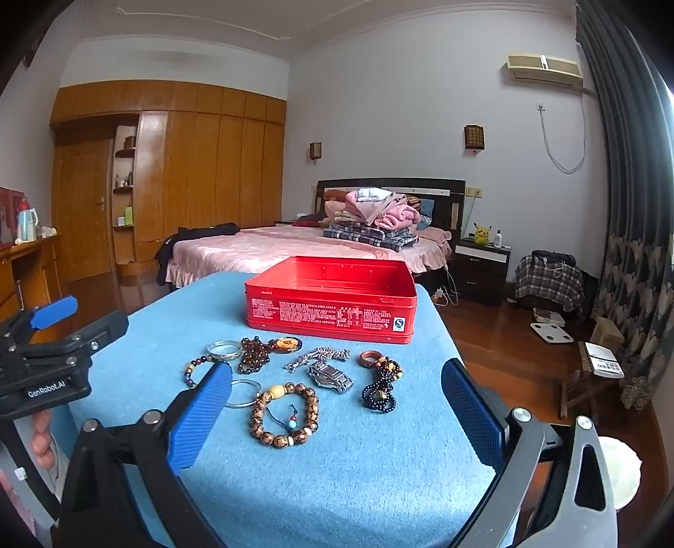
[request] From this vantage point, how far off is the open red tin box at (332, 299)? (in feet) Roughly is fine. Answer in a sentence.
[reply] The depth at the open red tin box at (332, 299) is 1 ft.
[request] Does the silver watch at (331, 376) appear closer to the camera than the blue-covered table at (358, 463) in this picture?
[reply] nope
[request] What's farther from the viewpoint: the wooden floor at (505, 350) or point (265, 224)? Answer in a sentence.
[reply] Of the pair the wooden floor at (505, 350) and point (265, 224), the one farther out is point (265, 224).
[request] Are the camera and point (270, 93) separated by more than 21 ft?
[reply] nope
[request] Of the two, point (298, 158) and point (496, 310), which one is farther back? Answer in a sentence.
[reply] From the camera's viewpoint, the farther of point (298, 158) and point (496, 310) is point (298, 158).
